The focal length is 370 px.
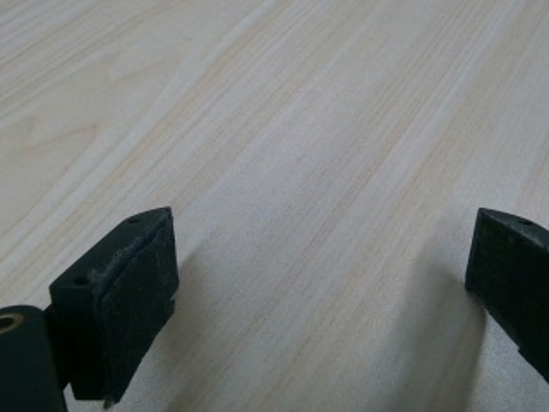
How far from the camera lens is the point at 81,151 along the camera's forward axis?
5.12 inches

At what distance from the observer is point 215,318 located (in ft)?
0.340

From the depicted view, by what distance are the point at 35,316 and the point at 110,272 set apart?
0.013 meters

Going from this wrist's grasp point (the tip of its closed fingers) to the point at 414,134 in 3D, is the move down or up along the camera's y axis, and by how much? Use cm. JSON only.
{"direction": "up", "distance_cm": 3.3}

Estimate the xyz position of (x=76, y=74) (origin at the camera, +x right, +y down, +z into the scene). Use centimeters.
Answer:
(-7.7, -5.1, 14.7)

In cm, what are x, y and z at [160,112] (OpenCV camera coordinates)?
(-4.1, -3.4, 13.7)

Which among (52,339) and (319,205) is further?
(319,205)

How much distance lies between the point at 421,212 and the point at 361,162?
26 mm

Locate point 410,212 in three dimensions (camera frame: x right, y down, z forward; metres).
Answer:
(0.043, 0.002, 0.116)

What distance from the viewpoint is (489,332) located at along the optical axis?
0.099 meters

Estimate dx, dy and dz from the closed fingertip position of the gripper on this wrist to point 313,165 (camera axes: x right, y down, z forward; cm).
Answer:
(-0.1, -2.1, 1.2)

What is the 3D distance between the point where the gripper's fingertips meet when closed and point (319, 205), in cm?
0.9

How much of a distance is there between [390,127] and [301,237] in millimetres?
53

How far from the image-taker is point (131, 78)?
145 mm

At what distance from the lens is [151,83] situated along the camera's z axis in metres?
0.144

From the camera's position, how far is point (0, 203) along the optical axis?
122mm

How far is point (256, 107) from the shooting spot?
13.7 cm

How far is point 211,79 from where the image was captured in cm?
14.4

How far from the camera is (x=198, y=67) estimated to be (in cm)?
14.7

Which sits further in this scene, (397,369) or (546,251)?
(397,369)

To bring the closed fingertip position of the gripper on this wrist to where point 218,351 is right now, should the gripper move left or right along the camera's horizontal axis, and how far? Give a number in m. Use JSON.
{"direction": "left", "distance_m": 0.029}

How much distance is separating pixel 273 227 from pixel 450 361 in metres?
0.061

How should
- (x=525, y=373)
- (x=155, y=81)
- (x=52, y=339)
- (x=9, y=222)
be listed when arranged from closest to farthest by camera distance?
(x=52, y=339), (x=525, y=373), (x=9, y=222), (x=155, y=81)

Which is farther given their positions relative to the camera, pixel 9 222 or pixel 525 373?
pixel 9 222

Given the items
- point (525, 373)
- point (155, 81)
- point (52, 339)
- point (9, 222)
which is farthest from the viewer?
point (155, 81)

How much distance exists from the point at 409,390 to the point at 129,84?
0.139 metres

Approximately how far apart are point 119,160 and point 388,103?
0.098 m
